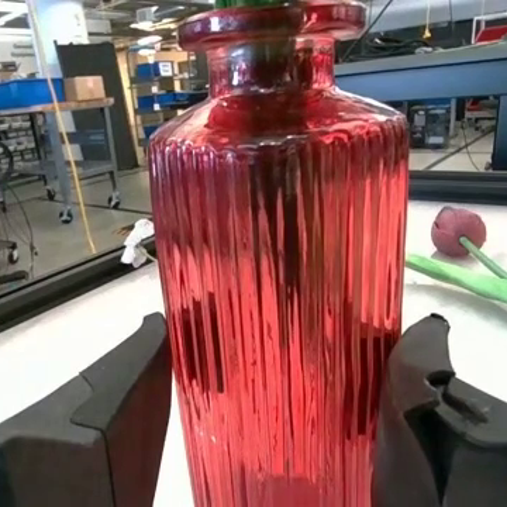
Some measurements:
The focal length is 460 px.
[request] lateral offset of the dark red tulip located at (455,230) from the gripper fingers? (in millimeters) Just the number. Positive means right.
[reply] +151
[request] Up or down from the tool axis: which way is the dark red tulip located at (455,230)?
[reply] down
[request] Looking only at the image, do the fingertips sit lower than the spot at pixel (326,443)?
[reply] no
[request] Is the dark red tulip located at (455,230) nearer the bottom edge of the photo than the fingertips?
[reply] no
